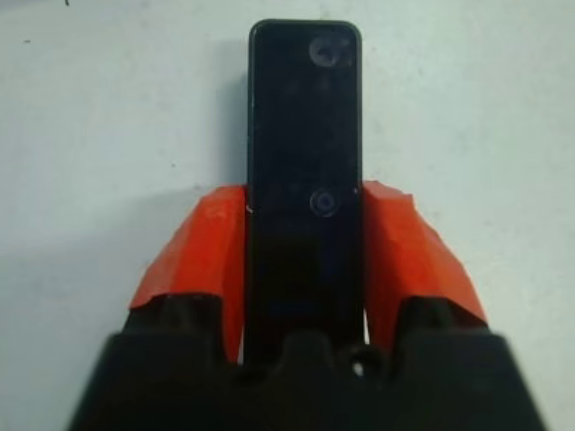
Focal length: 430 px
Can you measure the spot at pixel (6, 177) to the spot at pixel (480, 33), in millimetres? Approximately 139 millimetres.
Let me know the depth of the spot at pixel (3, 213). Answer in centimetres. Approximately 10.7 centimetres.
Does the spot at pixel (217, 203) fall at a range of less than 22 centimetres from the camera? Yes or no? Yes.
